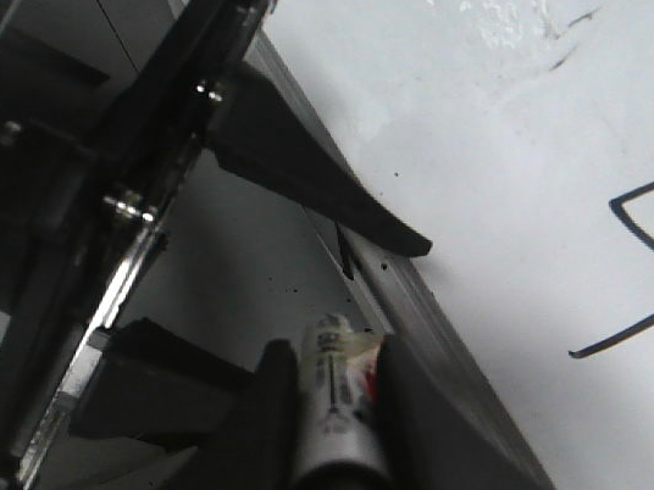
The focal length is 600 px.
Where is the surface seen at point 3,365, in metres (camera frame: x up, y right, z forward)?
(-0.028, -0.076, 0.143)

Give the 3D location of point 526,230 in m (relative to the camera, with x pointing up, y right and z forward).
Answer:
(0.005, 0.072, 0.215)

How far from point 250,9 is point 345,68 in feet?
0.35

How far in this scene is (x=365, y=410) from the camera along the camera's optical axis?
96 millimetres

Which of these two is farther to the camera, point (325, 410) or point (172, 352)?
point (172, 352)

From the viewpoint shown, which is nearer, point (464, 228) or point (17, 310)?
point (17, 310)

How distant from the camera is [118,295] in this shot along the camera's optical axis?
0.521 ft

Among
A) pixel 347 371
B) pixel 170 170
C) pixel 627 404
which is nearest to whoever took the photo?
pixel 347 371

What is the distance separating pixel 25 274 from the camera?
142 millimetres

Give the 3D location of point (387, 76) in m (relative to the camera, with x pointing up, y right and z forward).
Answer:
(0.071, 0.025, 0.249)

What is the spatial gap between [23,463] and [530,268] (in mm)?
167

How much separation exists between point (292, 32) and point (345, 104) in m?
0.05

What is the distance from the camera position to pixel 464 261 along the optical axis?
23.2 centimetres

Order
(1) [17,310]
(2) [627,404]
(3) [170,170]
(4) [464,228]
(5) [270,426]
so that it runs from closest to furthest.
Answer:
(5) [270,426] → (1) [17,310] → (3) [170,170] → (2) [627,404] → (4) [464,228]

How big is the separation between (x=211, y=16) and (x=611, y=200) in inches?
5.41

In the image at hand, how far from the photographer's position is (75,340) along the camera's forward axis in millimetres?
150

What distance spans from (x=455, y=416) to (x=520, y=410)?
0.15 metres

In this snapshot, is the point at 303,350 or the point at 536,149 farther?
the point at 536,149

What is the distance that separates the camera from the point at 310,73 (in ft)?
0.91

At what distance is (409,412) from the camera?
0.09 meters

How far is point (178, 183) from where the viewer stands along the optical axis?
170 mm

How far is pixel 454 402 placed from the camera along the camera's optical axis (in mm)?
232
